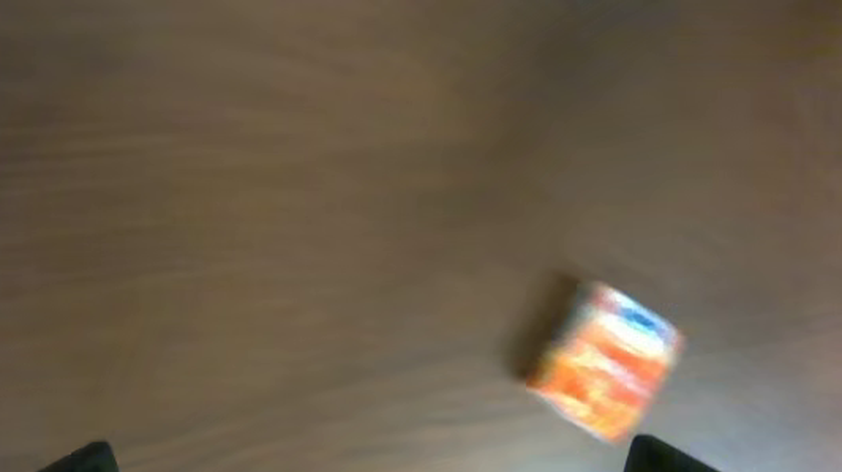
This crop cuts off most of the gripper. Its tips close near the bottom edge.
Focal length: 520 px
Does the end effector need a leftward or rightward shift to align with the orange packet near <612, 355>? Return JSON. Answer: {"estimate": "right"}
How far does the hand have to reach forward to get level with the orange packet near <612, 355> in m? Return JSON. Answer: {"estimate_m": 0.161}
